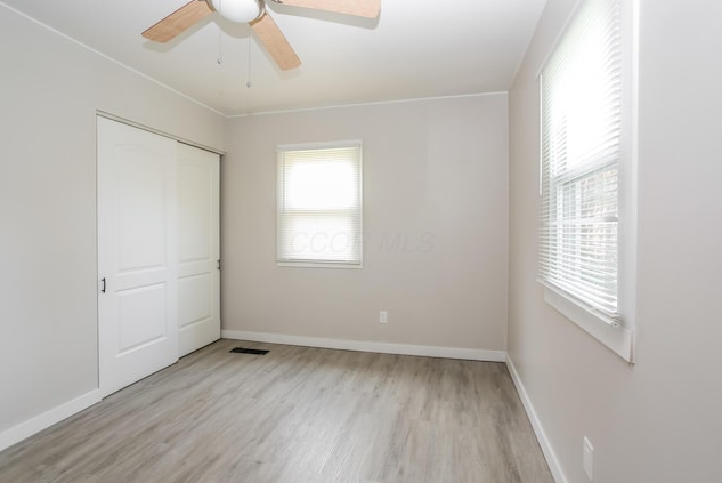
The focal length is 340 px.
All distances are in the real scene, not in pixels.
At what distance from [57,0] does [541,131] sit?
3.09 metres

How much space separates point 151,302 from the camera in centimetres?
314

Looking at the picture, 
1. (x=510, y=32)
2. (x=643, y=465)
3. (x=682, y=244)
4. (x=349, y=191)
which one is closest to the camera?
(x=682, y=244)

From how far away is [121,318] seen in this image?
2.86 metres

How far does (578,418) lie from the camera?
1.52 meters

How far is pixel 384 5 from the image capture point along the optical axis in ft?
6.82

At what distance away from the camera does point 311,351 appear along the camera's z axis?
12.3ft

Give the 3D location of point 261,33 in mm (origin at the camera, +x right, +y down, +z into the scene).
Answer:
(-535, -1120, 1809)

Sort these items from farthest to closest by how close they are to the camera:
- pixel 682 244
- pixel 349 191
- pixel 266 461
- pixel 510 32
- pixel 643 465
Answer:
pixel 349 191, pixel 510 32, pixel 266 461, pixel 643 465, pixel 682 244

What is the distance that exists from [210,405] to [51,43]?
2.81 m

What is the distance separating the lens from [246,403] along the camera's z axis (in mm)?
2621

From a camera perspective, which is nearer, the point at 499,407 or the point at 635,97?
the point at 635,97

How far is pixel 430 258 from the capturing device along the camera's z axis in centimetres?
355

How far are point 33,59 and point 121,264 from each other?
5.03 ft

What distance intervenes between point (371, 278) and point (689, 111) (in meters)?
3.04

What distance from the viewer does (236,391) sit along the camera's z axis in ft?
9.25

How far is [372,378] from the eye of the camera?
10.0 ft

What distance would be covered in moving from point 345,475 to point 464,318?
2064mm

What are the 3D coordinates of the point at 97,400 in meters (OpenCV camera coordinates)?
(-2.06, 1.24, 2.62)

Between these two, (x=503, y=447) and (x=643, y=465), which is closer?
(x=643, y=465)

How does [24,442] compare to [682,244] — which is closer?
[682,244]

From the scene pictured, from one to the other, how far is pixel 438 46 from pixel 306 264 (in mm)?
2516

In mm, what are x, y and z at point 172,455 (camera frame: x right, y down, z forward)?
(-1131, 1281, 2018)
